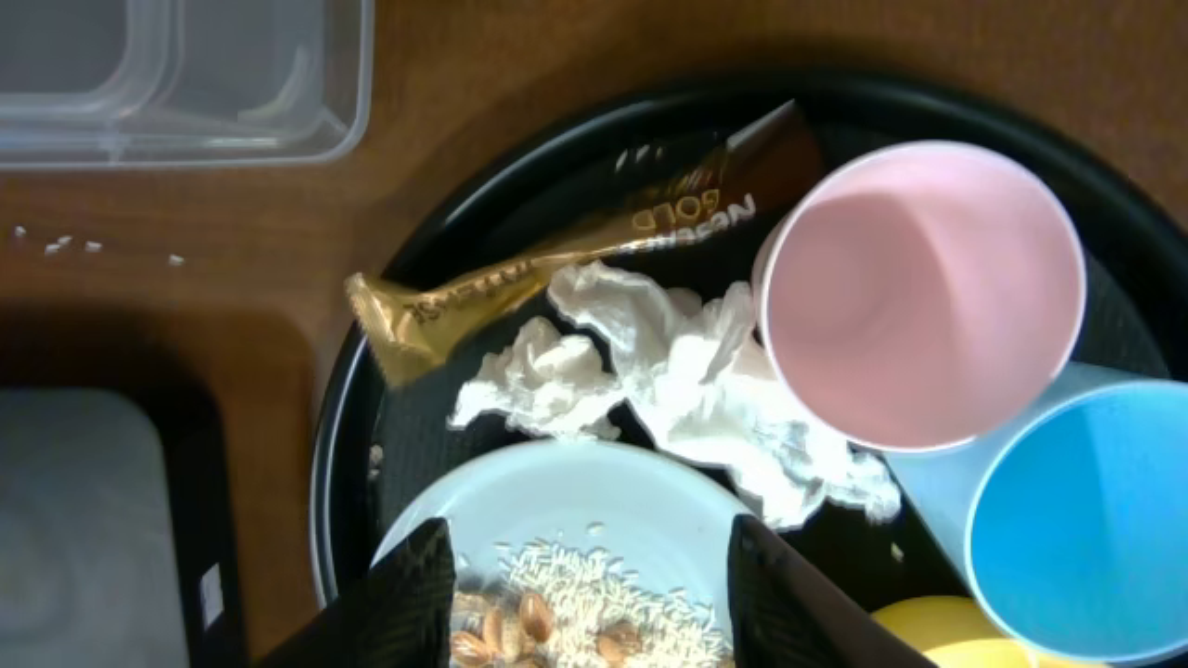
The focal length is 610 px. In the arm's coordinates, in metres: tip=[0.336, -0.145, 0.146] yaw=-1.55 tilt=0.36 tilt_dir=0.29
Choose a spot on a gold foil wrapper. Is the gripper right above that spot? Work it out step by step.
Gold foil wrapper: at (557, 260)
Spot straight below the gripper: (626, 398)
Offset right in the picture ≈ -0.023 m
Offset up in the picture ≈ 0.046 m
Picture right, in the arm's axes = (cos(yaw), sin(yaw)) = (cos(-1.55), sin(-1.55)) = (0.021, -1.000)
Picture up, in the arm's axes = (-sin(yaw), cos(yaw)) = (1.000, 0.021)
Move = offset right · picture right + offset up · picture up = -0.023 · (0.021, -1.000) + 0.046 · (1.000, 0.021) = (0.046, 0.024) m
Target = tip + move = (0.336, -0.145) + (0.046, 0.024) = (0.382, -0.121) m
Length of the move = √(0.046² + 0.024²) = 0.052 m
Lined up (within 0.02 m)? 0.052 ≥ 0.02, so no
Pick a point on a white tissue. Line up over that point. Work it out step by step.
White tissue: at (650, 381)
Spot straight below the gripper: (626, 398)
Offset right in the picture ≈ 0.009 m
Offset up in the picture ≈ 0.007 m
Picture right, in the arm's axes = (cos(yaw), sin(yaw)) = (cos(-1.55), sin(-1.55)) = (0.021, -1.000)
Picture up, in the arm's axes = (-sin(yaw), cos(yaw)) = (1.000, 0.021)
Move = offset right · picture right + offset up · picture up = 0.009 · (0.021, -1.000) + 0.007 · (1.000, 0.021) = (0.007, -0.009) m
Target = tip + move = (0.336, -0.145) + (0.007, -0.009) = (0.343, -0.154) m
Length of the move = √(0.007² + (-0.009)²) = 0.011 m
Lined up before moving (within 0.02 m)? 0.011 < 0.02, so yes
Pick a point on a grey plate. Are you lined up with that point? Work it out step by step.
Grey plate: at (557, 511)
Spot straight below the gripper: (626, 398)
Offset right in the picture ≈ -0.028 m
Offset up in the picture ≈ -0.055 m
Picture right, in the arm's axes = (cos(yaw), sin(yaw)) = (cos(-1.55), sin(-1.55)) = (0.021, -1.000)
Picture up, in the arm's axes = (-sin(yaw), cos(yaw)) = (1.000, 0.021)
Move = offset right · picture right + offset up · picture up = -0.028 · (0.021, -1.000) + (-0.055) · (1.000, 0.021) = (-0.056, 0.027) m
Target = tip + move = (0.336, -0.145) + (-0.056, 0.027) = (0.280, -0.118) m
Length of the move = √((-0.056)² + 0.027²) = 0.062 m
Lined up (within 0.02 m)? 0.062 ≥ 0.02, so no
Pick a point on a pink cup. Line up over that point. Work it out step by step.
Pink cup: at (923, 297)
Spot straight below the gripper: (626, 398)
Offset right in the picture ≈ 0.100 m
Offset up in the picture ≈ 0.036 m
Picture right, in the arm's axes = (cos(yaw), sin(yaw)) = (cos(-1.55), sin(-1.55)) = (0.021, -1.000)
Picture up, in the arm's axes = (-sin(yaw), cos(yaw)) = (1.000, 0.021)
Move = offset right · picture right + offset up · picture up = 0.100 · (0.021, -1.000) + 0.036 · (1.000, 0.021) = (0.038, -0.099) m
Target = tip + move = (0.336, -0.145) + (0.038, -0.099) = (0.374, -0.244) m
Length of the move = √(0.038² + (-0.099)²) = 0.106 m
Lined up before moving (within 0.02 m)? 0.106 ≥ 0.02, so no
